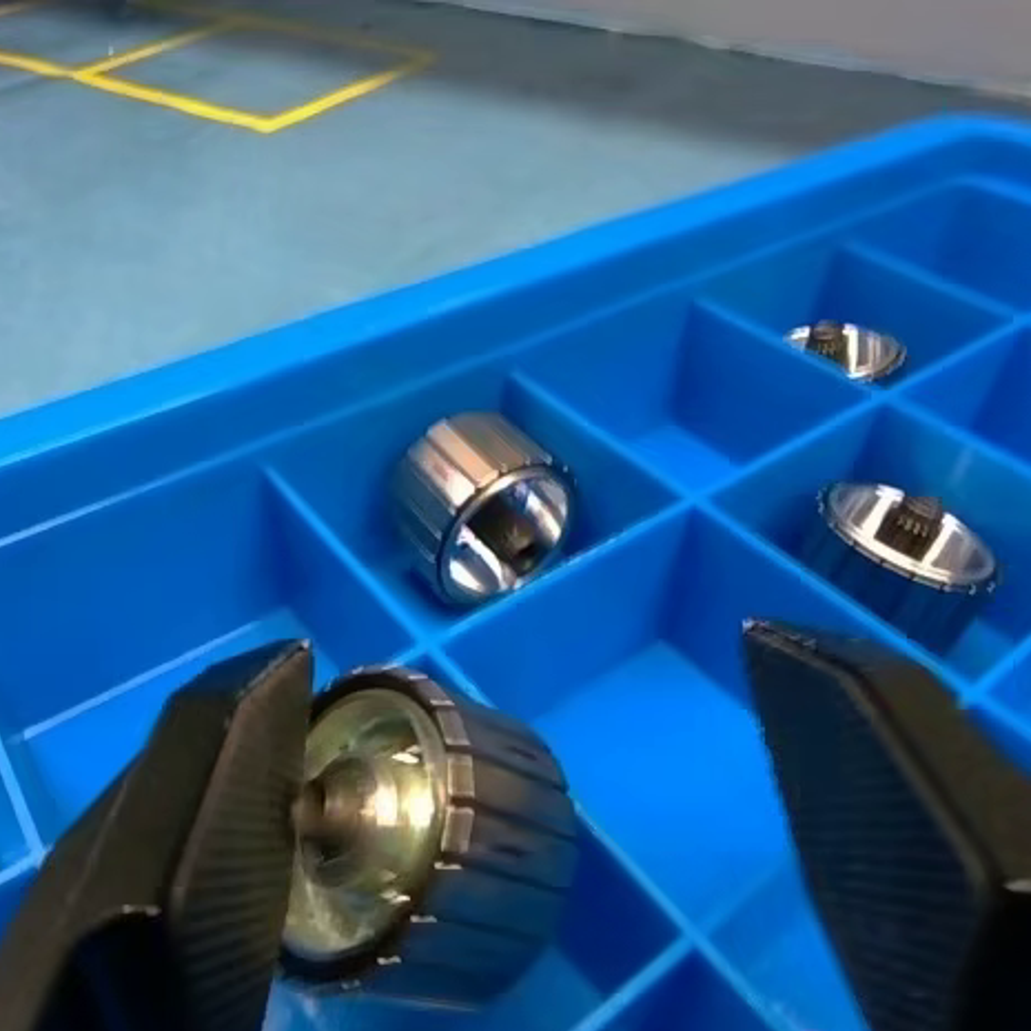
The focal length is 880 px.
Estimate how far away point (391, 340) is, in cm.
17.0
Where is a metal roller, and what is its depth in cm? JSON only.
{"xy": [433, 814], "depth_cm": 10.1}
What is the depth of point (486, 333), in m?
0.185
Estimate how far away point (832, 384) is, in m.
0.201
